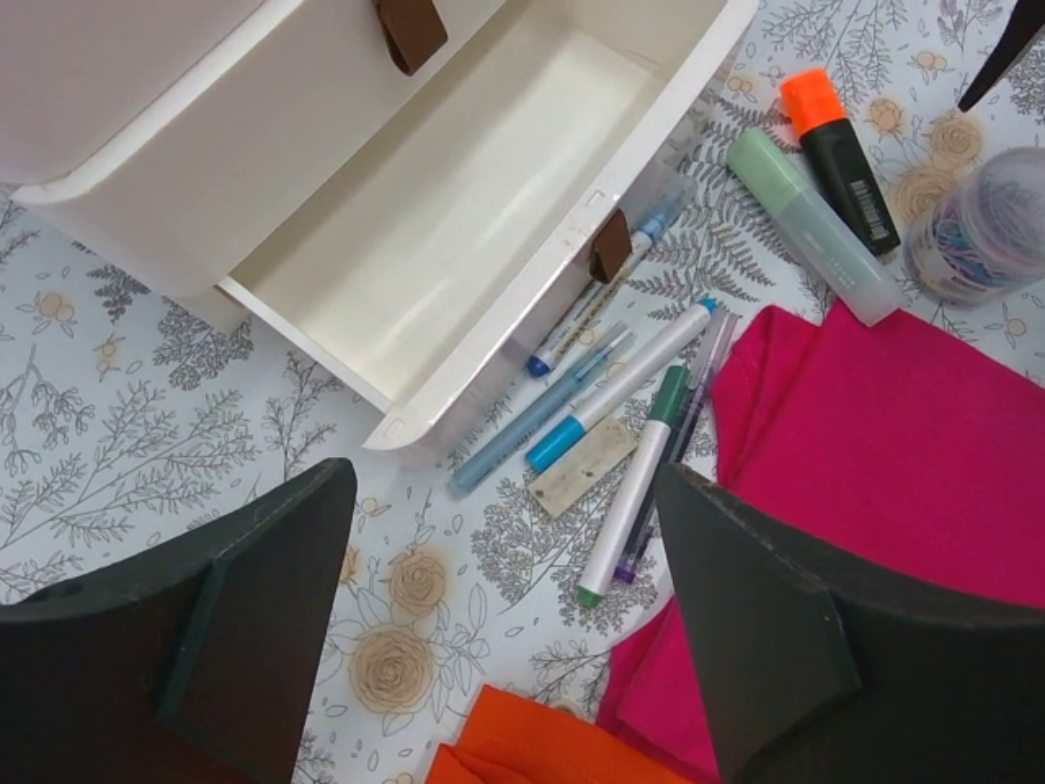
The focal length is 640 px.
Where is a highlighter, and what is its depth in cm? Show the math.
Location: (825, 131)
Edge pixels: (799, 76), (880, 254)
Span in the image = √((880 − 799)² + (254 − 76)²) = 196 px
Real span ≈ 10.6 cm
Distance from the camera = focal length × real span / span in the image = 640 × 10.6 / 196 = 34.6 cm
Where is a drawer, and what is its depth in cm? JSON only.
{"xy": [231, 151], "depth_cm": 21.3}
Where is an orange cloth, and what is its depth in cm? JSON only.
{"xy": [516, 742], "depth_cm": 27.1}
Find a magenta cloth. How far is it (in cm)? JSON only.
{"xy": [884, 440], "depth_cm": 29.7}
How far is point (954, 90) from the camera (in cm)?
35.3
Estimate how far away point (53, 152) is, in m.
0.175
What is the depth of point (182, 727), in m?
0.074
